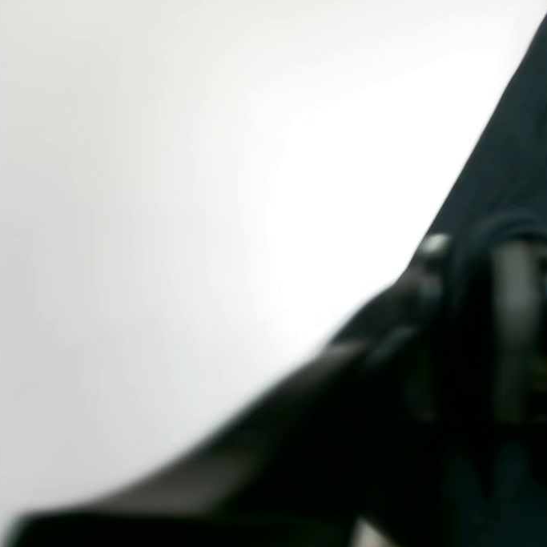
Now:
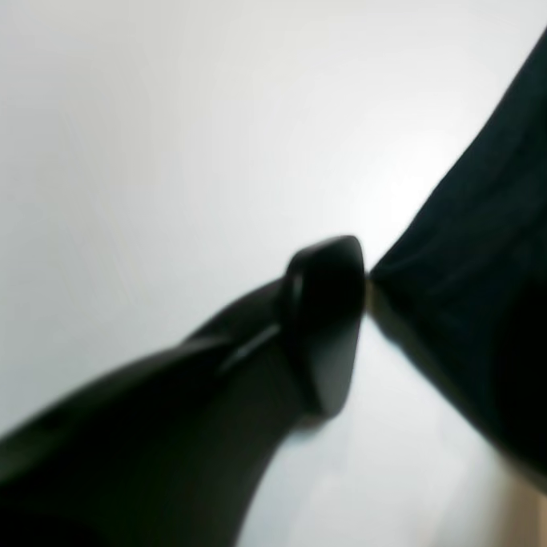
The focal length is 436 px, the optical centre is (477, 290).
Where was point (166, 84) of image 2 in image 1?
[125, 281]
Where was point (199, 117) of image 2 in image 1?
[152, 306]
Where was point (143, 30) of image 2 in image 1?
[106, 237]
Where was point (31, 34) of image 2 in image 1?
[12, 252]
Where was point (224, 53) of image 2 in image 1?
[174, 248]
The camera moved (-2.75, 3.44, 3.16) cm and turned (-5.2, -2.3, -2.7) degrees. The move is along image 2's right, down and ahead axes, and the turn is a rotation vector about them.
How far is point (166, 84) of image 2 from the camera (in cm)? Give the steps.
Same point in image 1: (125, 281)
Lens distortion: small
Corrected for the turn = (125, 281) rotated by (5.2, 2.3, 2.7) degrees = (152, 226)
Parallax in y = 226 - 84 = 142 px
Pixels from centre = 226 - 290 = -64 px
Depth = (focal length · move down - pixels from centre · move ahead) / parallax = (436 · 3.44 - (-64) · 3.16) / 142 = (1499.84 - (-202.24)) / 142 = 1702.08 / 142 = 12.0 cm
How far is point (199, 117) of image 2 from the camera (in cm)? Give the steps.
Same point in image 1: (152, 306)
Lens distortion: small
Corrected for the turn = (152, 306) rotated by (5.2, 2.3, 2.7) degrees = (178, 252)
Parallax in y = 252 - 117 = 135 px
Pixels from centre = 252 - 290 = -38 px
Depth = (focal length · move down - pixels from centre · move ahead) / parallax = (436 · 3.44 - (-38) · 3.16) / 135 = (1499.84 - (-120.08)) / 135 = 1619.92 / 135 = 12.0 cm
